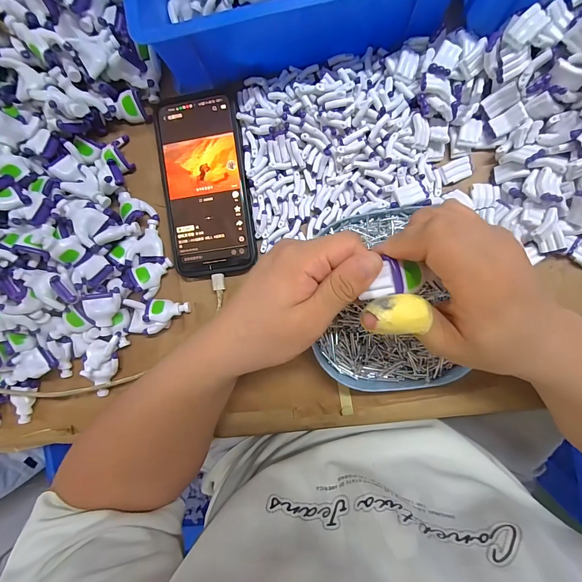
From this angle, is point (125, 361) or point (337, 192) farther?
point (125, 361)

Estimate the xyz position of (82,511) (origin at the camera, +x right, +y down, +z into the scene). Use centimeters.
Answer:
(-16.0, 16.9, 24.0)

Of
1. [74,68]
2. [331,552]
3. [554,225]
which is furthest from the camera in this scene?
[74,68]

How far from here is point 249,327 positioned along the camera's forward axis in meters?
0.183

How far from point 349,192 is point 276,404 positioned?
0.207 m

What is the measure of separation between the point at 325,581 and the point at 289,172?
30.1cm

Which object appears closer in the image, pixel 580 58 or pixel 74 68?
pixel 580 58

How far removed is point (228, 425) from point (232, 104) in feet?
0.991

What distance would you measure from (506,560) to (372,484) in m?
0.091

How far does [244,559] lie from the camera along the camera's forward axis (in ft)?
0.663

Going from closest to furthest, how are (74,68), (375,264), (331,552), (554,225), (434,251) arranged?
(434,251)
(375,264)
(331,552)
(554,225)
(74,68)

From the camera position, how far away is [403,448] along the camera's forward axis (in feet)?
0.976

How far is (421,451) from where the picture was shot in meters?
0.296

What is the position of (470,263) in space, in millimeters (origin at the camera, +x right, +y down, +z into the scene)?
(85, -13, 149)

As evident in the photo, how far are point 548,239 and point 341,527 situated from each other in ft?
0.914

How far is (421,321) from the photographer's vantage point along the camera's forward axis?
0.173 metres

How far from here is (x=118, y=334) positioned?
0.986 feet

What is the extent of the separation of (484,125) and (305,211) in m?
0.164

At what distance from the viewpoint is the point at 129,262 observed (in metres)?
0.294

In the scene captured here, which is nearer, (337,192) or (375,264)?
(375,264)

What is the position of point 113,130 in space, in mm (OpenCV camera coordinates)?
(-176, -159, 312)

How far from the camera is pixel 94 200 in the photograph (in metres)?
0.283

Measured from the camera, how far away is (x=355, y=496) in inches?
9.70
